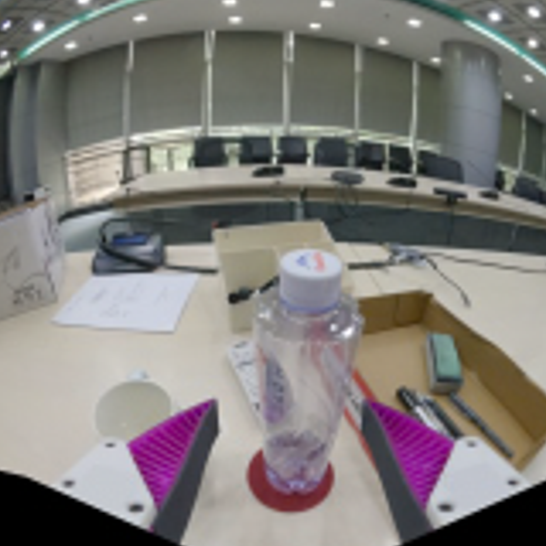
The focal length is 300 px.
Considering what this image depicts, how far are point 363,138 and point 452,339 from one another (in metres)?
5.628

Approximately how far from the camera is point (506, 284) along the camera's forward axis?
24.76 inches

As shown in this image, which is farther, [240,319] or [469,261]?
[469,261]

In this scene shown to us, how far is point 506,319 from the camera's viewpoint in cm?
49.2

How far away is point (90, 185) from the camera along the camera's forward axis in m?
4.464

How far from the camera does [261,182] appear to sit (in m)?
1.746

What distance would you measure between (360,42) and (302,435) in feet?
19.787

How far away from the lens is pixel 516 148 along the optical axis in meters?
5.090

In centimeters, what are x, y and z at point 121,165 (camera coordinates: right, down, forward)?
(-266.4, -190.2, 447.3)

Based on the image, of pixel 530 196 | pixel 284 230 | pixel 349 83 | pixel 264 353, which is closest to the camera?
pixel 264 353

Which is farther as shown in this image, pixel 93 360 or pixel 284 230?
pixel 284 230

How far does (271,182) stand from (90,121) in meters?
4.384

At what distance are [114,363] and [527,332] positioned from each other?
0.784 metres

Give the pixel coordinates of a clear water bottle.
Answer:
(302, 366)

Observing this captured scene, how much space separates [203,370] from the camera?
398 millimetres

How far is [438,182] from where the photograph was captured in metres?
2.344

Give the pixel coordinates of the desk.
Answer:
(80,373)

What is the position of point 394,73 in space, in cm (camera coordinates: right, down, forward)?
(226.7, -397.5, 447.7)

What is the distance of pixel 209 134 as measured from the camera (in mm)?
4608
